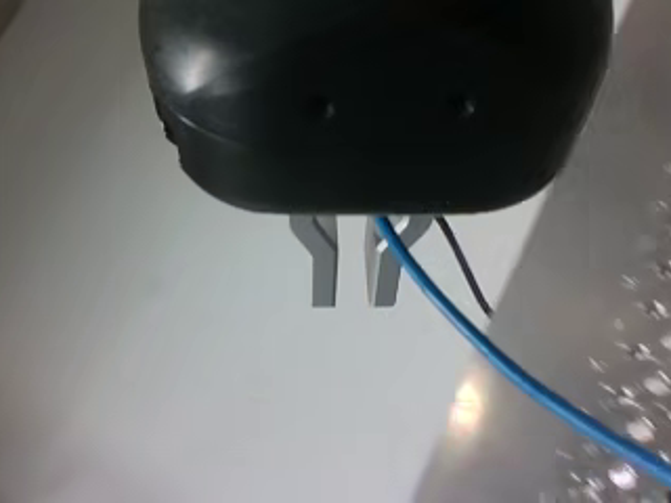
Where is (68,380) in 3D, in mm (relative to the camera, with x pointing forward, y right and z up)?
(1291, -554, -267)

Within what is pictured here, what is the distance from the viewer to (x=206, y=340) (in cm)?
119.9

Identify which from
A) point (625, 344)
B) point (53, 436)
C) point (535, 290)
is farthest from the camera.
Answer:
point (53, 436)

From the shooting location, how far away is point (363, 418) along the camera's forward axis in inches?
39.69

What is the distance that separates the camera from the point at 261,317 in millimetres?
1172

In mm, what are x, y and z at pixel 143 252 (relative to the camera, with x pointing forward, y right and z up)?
(1373, -419, -2)

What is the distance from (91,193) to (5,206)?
0.995ft

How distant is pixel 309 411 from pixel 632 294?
0.826 metres

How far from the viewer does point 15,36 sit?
2035 mm

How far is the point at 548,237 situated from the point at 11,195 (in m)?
1.669

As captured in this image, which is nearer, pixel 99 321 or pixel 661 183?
pixel 661 183

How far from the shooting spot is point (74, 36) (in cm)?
188.7

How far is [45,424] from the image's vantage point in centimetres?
126.0

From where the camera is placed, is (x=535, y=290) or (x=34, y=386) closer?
(x=535, y=290)

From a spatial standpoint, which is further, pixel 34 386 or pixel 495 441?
pixel 34 386

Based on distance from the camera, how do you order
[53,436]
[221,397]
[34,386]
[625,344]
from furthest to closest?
[34,386] → [53,436] → [221,397] → [625,344]

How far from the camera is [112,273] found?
1382 mm

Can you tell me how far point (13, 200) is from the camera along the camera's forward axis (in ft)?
5.430

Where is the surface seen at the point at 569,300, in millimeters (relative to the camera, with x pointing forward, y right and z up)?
(290, 104, -22)

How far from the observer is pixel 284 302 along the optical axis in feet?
3.821

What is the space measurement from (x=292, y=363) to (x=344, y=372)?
10.2 centimetres

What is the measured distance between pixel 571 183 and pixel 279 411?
84.1cm

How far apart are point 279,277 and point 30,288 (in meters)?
0.672
